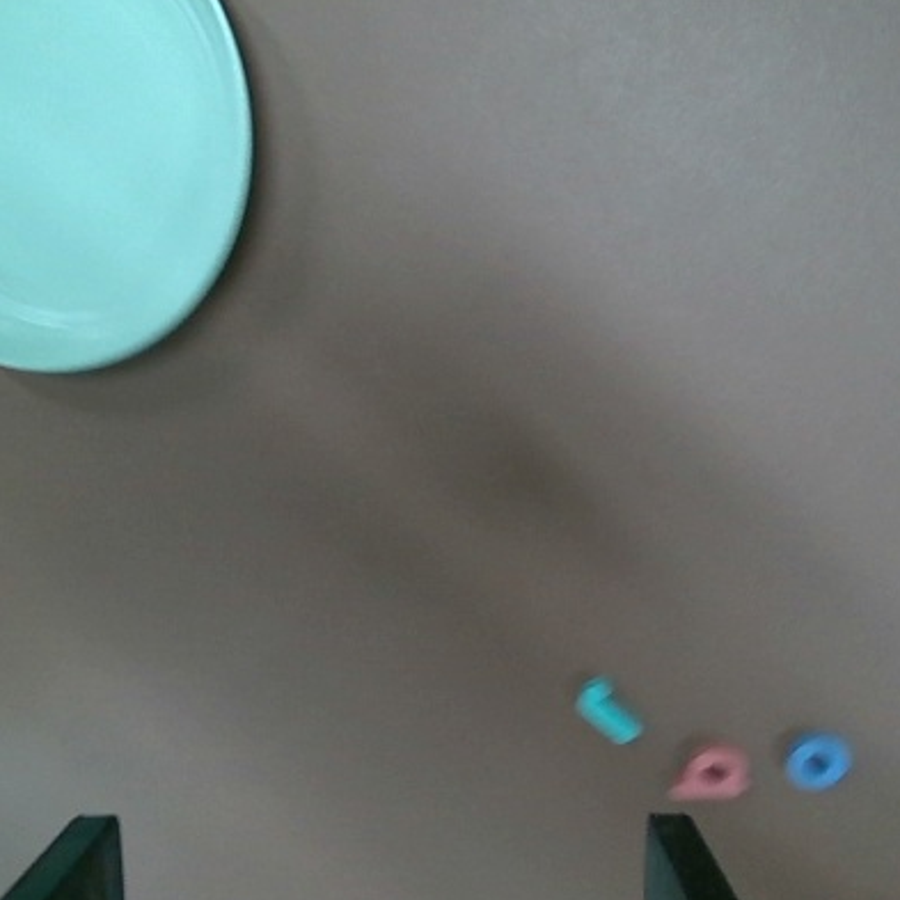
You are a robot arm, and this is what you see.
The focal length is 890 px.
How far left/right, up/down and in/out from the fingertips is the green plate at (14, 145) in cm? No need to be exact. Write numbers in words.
Left: seventeen centimetres / up: nineteen centimetres / forward: twenty-three centimetres.
